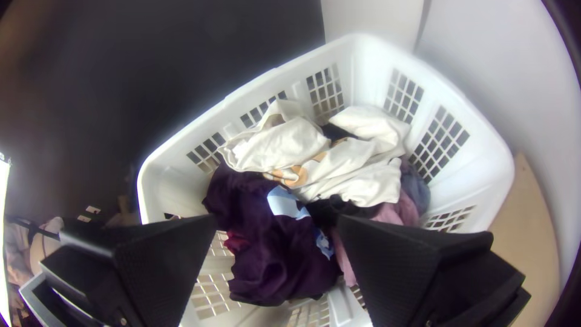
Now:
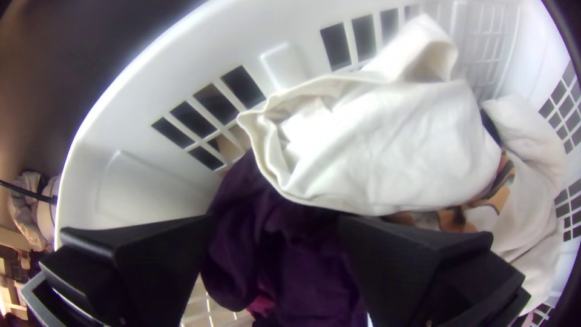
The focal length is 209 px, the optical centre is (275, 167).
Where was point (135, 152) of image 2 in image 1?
[175, 166]
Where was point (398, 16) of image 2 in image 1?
[267, 104]
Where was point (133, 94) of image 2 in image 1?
[181, 143]
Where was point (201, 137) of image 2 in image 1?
[204, 158]
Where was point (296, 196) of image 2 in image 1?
[239, 169]
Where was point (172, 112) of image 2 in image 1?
[195, 149]
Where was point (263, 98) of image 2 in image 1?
[225, 141]
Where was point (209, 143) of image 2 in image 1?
[206, 161]
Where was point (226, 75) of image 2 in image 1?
[213, 135]
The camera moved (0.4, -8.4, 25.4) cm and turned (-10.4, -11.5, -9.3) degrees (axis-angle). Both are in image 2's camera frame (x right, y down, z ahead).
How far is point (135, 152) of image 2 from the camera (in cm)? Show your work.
In image 1: (175, 166)
Lens distortion: too large to triangulate
Depth: about 13.8 cm
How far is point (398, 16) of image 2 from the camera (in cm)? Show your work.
In image 1: (267, 104)
Lens distortion: too large to triangulate
Depth: about 8.8 cm
